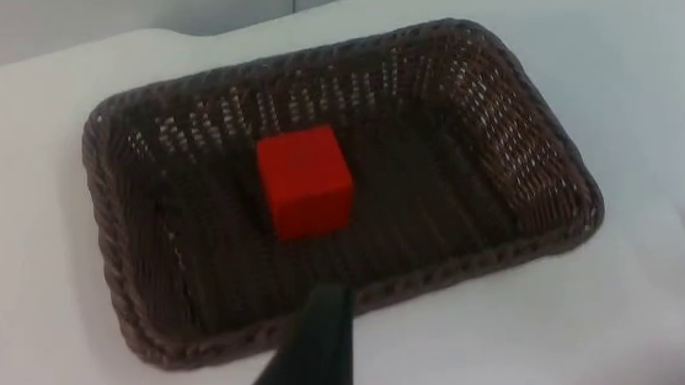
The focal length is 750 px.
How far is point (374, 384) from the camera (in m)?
0.454
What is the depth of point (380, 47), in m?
0.526
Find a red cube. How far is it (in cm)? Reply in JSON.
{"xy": [305, 176], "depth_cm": 45.6}
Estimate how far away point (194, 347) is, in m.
0.389
